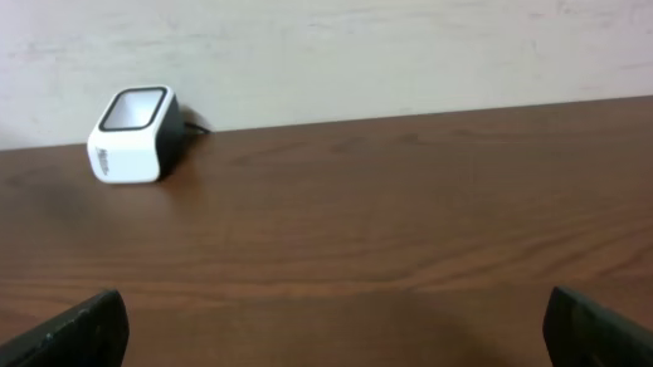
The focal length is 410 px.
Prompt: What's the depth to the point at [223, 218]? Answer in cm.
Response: The camera is separated from the point at [223, 218] by 41.4 cm.

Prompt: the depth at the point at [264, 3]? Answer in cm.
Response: In camera coordinates, the point at [264, 3] has a depth of 50.5 cm.

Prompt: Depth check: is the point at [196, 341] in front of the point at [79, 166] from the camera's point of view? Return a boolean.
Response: true

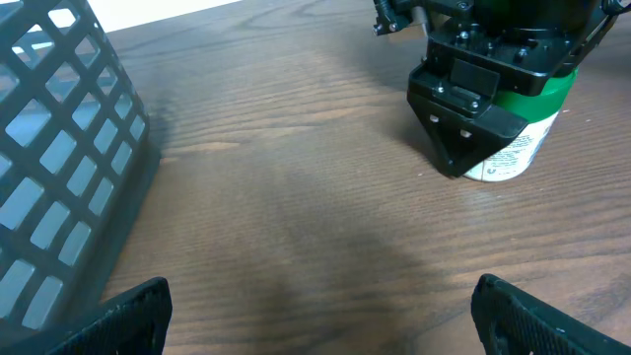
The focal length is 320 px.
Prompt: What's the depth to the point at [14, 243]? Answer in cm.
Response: The camera is separated from the point at [14, 243] by 15.8 cm.

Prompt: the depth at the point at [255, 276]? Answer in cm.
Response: In camera coordinates, the point at [255, 276] has a depth of 22.2 cm.

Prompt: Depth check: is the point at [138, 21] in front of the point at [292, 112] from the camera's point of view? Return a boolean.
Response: false

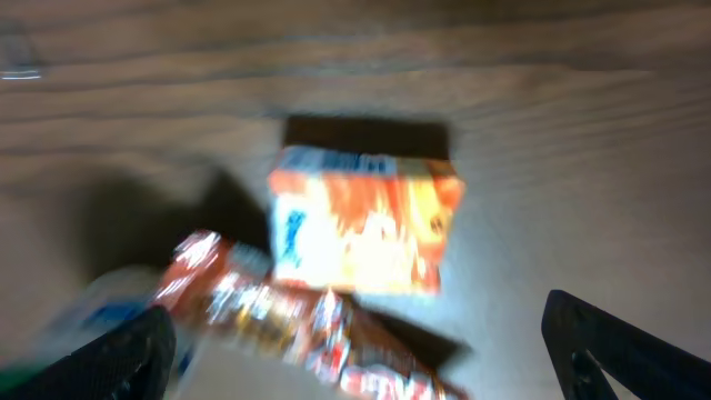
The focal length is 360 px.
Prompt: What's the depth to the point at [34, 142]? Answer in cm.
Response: The camera is separated from the point at [34, 142] by 15.4 cm.

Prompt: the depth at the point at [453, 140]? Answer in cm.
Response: In camera coordinates, the point at [453, 140] has a depth of 14.8 cm.

